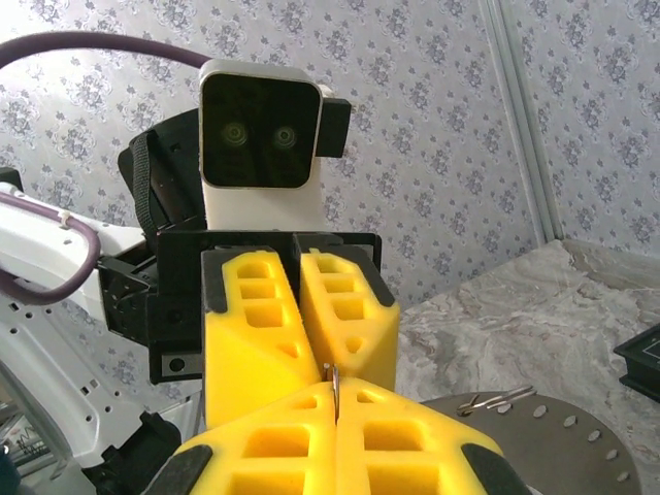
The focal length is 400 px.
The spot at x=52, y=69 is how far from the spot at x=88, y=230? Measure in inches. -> 18.7 inches
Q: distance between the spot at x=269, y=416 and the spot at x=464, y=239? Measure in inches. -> 31.6 inches
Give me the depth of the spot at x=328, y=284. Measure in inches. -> 5.2 inches
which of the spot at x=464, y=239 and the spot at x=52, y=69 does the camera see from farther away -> the spot at x=464, y=239
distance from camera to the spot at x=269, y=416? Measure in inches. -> 2.9 inches
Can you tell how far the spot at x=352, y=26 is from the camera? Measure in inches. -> 27.4 inches
